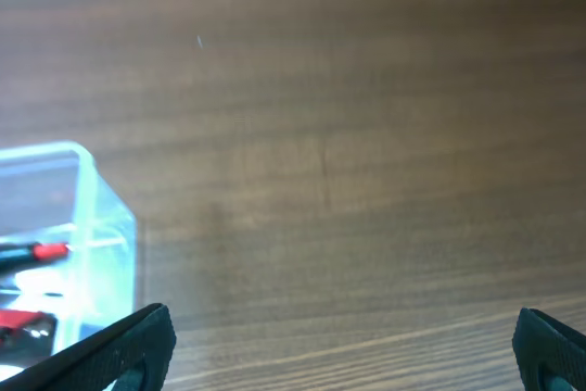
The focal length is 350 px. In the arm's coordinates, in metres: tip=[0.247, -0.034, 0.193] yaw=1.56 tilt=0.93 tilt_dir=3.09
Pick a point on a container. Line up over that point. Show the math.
Container: pixel (60, 205)
Going straight down, the gripper lands at: (327, 365)
Gap right in the picture ≈ -0.263 m
Gap up in the picture ≈ 0.134 m
Picture right, in the arm's axes = (cos(yaw), sin(yaw)) = (cos(1.56), sin(1.56)) = (0.011, 1.000)
Picture up, in the arm's axes = (-sin(yaw), cos(yaw)) = (-1.000, 0.011)
Move = gap right * picture right + gap up * picture up = -0.263 * (0.011, 1.000) + 0.134 * (-1.000, 0.011) = (-0.137, -0.262) m
New position = tip + move = (0.247, -0.034) + (-0.137, -0.262) = (0.110, -0.296) m
Distance to move = sqrt((-0.137)^2 + (-0.262)^2) = 0.296 m
Lined up before moving (within 0.02 m)? 0.296 >= 0.02, so no
